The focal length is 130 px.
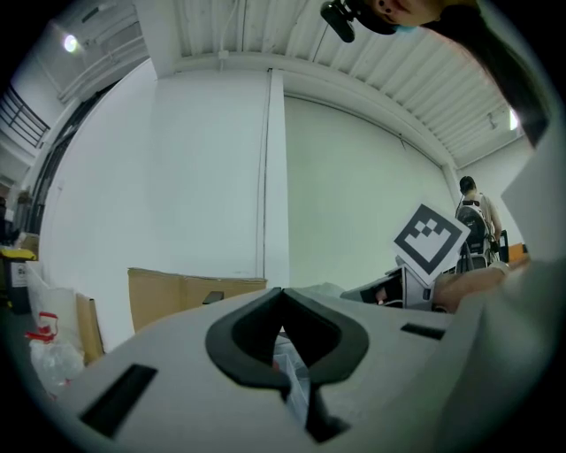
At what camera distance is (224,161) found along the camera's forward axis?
1.909 feet

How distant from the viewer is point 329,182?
89.8cm

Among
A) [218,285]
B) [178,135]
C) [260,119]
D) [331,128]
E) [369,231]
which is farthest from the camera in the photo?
[331,128]

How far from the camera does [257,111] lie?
2.329 ft

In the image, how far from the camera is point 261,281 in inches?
18.07

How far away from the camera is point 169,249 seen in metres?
0.447

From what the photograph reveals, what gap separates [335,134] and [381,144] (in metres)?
0.708

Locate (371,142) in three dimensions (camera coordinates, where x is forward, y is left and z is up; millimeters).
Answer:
(1180, -985, 922)

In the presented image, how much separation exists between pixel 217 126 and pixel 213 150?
0.658 feet

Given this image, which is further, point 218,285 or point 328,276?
point 328,276

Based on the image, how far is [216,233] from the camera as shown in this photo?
0.505m

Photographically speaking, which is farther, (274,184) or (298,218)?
(298,218)

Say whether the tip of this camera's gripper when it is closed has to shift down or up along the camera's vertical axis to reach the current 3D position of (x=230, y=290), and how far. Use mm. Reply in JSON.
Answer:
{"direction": "down", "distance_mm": 183}

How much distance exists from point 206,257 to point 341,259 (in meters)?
0.743

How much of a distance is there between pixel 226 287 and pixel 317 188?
2.507 ft

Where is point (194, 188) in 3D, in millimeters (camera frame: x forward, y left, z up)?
(524, 400, 166)

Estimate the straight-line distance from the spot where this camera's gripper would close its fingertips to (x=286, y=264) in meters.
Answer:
0.407

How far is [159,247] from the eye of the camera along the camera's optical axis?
1.437 feet

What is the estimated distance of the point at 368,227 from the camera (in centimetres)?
88.8

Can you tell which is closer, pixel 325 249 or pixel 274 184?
pixel 274 184

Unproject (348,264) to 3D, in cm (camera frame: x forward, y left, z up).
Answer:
(78.5, -42.1, -25.7)

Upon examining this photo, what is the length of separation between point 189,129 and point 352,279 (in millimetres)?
1349

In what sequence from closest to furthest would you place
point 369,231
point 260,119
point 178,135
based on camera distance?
point 178,135
point 260,119
point 369,231

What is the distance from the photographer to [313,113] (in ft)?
3.527

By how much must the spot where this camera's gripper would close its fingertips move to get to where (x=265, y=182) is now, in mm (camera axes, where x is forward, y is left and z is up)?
(461, 85, 240)

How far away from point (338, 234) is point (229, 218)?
2.133 feet

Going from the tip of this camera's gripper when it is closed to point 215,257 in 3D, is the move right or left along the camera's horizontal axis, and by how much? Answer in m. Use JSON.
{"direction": "left", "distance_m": 0.274}
